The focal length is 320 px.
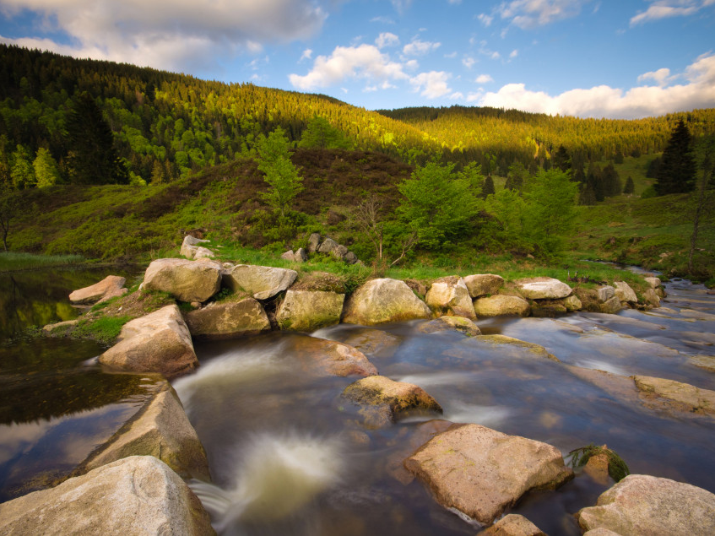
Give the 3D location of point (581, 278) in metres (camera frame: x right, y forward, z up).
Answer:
(10.85, 15.34, -0.53)

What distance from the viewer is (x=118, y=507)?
2588 mm

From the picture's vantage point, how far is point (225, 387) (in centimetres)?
712

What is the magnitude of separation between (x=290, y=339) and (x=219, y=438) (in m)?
4.25

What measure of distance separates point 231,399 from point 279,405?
1.06 meters

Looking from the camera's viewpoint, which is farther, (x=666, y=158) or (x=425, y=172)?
(x=666, y=158)

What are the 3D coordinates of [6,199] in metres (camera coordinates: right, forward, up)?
(-34.72, 31.90, 6.77)

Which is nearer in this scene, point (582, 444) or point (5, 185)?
point (582, 444)

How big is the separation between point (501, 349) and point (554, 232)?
16753mm

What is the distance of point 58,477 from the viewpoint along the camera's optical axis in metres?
3.66

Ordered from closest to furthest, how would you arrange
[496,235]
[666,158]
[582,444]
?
[582,444], [496,235], [666,158]

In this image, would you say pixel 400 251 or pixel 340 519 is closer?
pixel 340 519

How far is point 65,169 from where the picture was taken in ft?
200

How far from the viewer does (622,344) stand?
31.5 ft

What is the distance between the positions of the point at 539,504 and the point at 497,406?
2.74 meters

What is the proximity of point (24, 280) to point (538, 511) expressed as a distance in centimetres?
2604

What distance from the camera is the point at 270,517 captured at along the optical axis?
3972 mm

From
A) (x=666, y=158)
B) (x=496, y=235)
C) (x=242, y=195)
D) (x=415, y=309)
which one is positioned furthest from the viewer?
(x=666, y=158)

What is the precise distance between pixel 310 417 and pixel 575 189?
2378cm

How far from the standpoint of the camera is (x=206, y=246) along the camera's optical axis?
53.8 feet

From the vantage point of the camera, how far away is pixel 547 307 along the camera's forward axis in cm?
1359

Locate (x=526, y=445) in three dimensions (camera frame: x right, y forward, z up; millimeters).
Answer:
(2319, 4348, -2430)

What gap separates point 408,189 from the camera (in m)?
20.2
